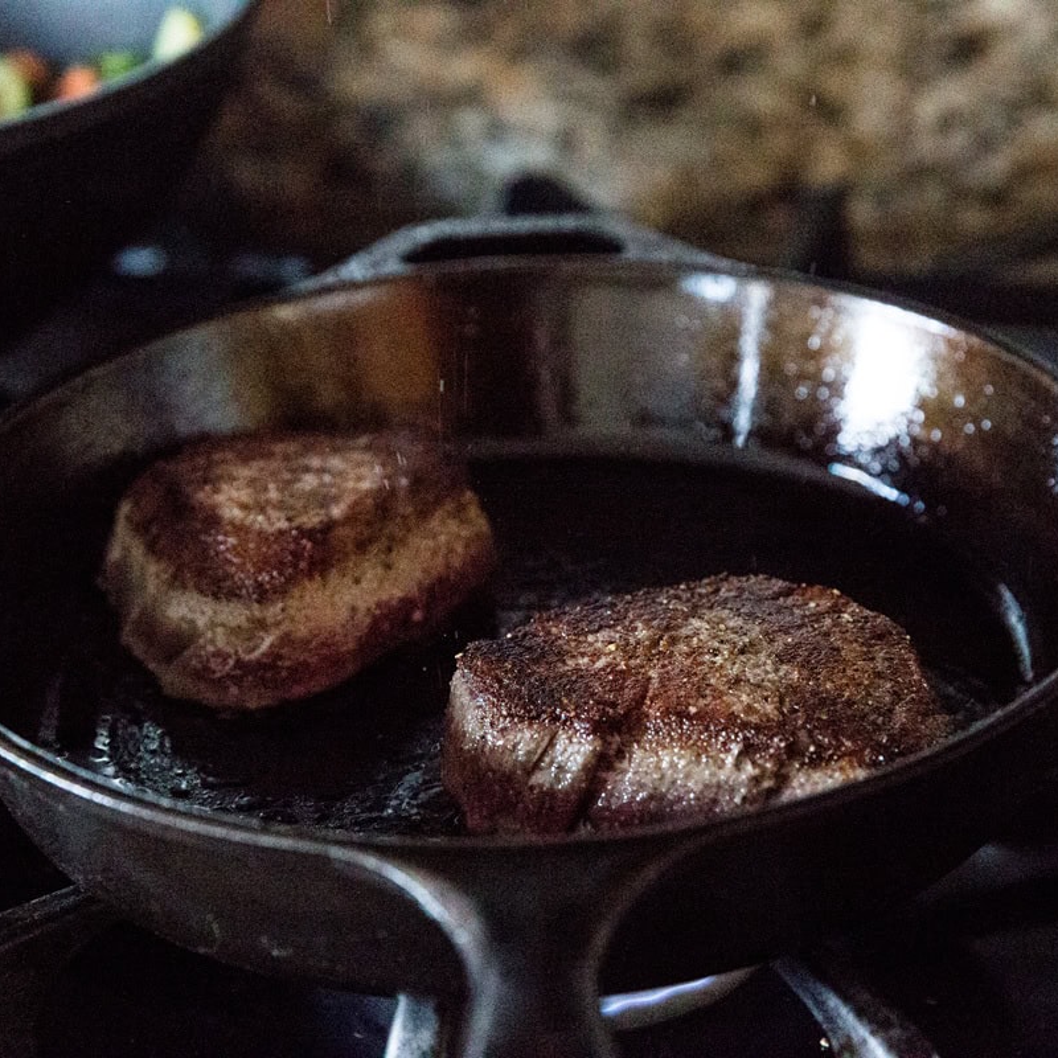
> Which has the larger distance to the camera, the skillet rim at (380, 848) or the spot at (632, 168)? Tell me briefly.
The spot at (632, 168) is more distant.
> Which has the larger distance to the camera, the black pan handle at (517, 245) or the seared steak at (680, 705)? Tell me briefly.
The black pan handle is more distant.
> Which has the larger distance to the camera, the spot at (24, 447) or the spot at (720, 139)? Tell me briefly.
The spot at (720, 139) is more distant.
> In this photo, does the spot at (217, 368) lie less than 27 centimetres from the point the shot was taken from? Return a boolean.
False
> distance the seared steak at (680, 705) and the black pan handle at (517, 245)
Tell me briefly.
Just about 21.8 centimetres.
